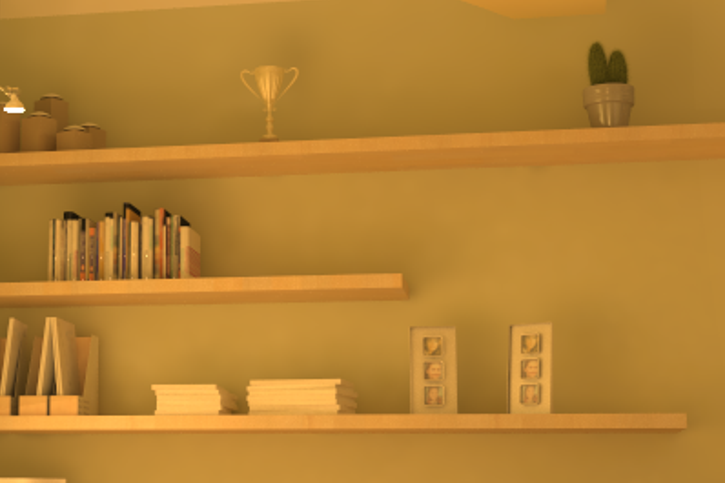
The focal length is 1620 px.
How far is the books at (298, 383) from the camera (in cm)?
476.9
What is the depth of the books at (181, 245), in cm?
492.0
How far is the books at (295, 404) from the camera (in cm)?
475.0
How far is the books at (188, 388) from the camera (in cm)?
483.7
